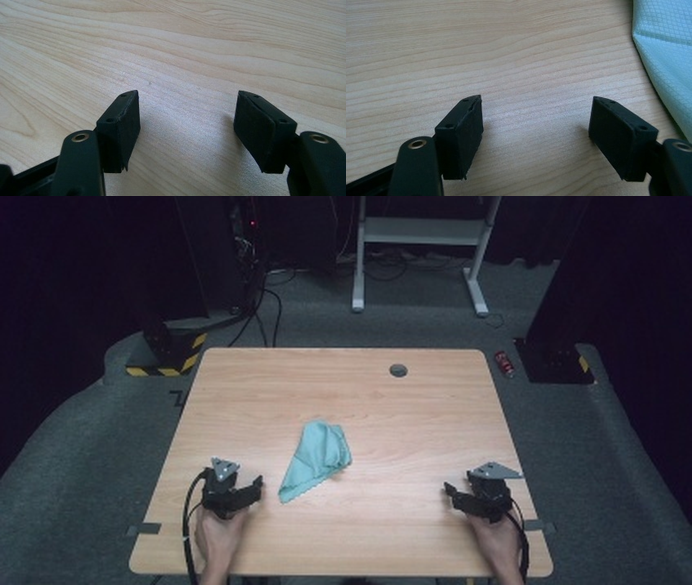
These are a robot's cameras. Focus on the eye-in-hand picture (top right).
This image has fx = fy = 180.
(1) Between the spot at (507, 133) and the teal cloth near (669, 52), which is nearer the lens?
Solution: the spot at (507, 133)
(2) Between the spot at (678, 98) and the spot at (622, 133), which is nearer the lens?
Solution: the spot at (622, 133)
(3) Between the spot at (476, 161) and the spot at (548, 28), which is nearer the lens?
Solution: the spot at (476, 161)
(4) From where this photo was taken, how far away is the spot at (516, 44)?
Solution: 5.6 in
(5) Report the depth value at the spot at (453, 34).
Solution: 5.8 in
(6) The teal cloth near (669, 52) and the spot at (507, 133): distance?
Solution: 5.4 in
